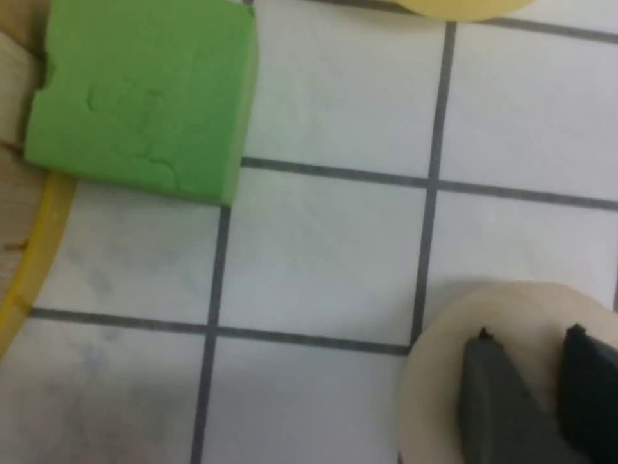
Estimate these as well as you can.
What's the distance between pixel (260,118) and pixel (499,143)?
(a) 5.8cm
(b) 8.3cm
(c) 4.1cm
(a)
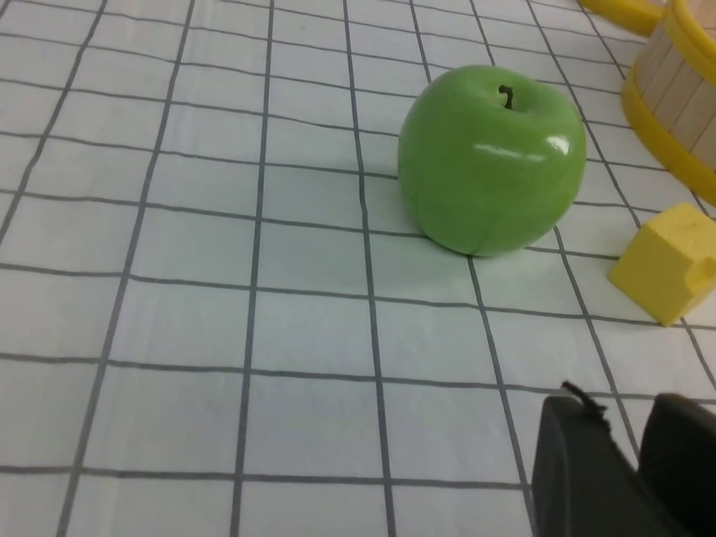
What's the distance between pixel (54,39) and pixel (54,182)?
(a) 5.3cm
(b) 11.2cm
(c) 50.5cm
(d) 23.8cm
(b)
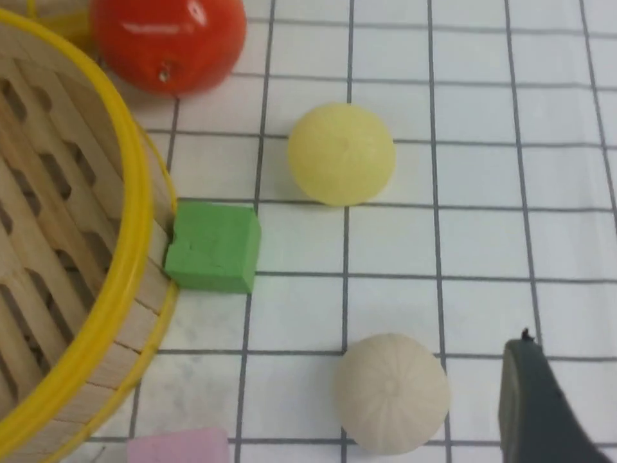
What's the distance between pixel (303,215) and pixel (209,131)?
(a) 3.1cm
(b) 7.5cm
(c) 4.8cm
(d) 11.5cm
(b)
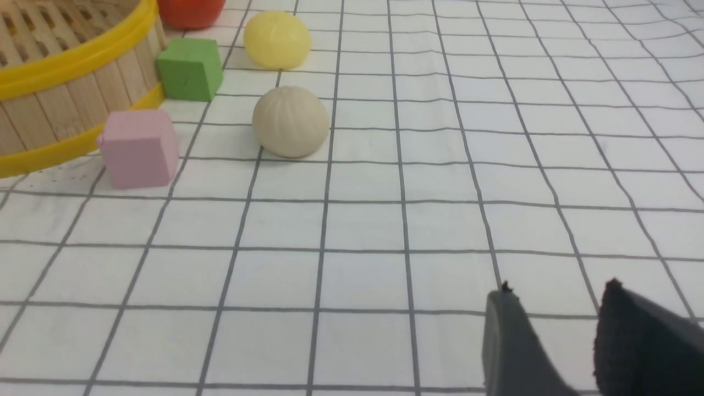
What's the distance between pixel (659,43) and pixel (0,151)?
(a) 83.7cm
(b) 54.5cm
(b)
